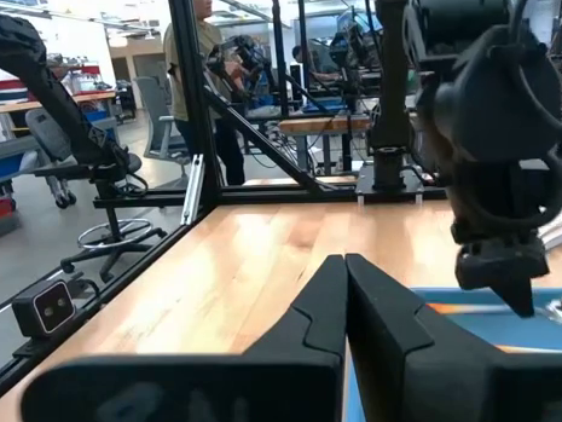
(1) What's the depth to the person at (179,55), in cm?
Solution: 73.1 cm from the camera.
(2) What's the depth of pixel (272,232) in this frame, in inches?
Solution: It's about 25.8 in away.
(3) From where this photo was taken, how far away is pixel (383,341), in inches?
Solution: Around 2.7 in.
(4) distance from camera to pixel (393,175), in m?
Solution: Maybe 0.720 m.
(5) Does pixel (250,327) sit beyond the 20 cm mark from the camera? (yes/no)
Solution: yes
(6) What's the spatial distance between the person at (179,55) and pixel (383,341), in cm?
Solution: 75.8 cm or so.
